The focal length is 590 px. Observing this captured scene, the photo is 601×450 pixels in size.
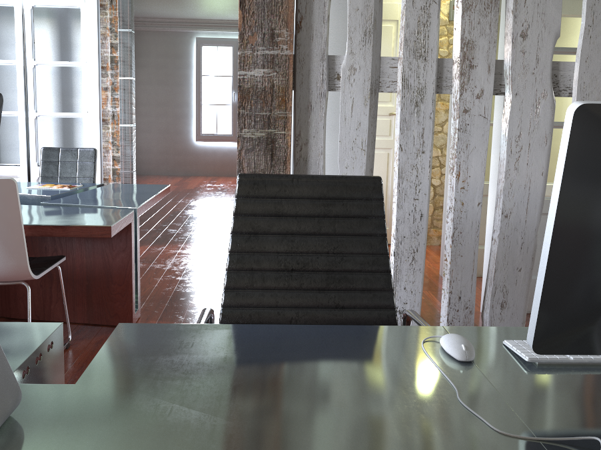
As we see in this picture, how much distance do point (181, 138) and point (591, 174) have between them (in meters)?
11.1

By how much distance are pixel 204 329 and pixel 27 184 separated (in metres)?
3.50

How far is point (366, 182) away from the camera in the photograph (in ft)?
5.53

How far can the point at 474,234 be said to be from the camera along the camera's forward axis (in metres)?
2.07

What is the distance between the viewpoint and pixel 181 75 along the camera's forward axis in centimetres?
1129

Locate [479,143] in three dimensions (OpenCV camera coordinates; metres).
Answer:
(0.61, -0.28, 2.02)

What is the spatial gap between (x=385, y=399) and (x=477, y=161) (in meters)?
1.26

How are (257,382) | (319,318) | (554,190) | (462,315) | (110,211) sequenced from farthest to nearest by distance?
1. (110,211)
2. (462,315)
3. (319,318)
4. (257,382)
5. (554,190)

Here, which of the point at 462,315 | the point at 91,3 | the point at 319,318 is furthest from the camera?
the point at 91,3

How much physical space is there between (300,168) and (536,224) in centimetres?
85

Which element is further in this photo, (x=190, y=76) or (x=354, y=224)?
(x=190, y=76)

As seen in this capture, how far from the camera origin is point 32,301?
11.0ft

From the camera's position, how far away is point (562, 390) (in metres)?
1.03

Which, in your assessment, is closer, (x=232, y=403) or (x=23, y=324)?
(x=232, y=403)

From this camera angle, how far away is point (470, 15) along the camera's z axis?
76.3 inches

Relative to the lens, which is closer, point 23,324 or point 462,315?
point 23,324

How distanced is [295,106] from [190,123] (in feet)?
32.4

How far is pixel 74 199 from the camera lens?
3580 millimetres

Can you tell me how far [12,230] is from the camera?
243 cm

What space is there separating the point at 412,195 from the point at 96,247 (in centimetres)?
195

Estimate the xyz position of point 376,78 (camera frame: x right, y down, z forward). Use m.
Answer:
(0.26, -0.49, 1.97)

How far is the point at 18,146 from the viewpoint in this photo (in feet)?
17.6

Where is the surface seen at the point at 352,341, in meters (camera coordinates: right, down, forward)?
(0.11, 0.24, 1.22)
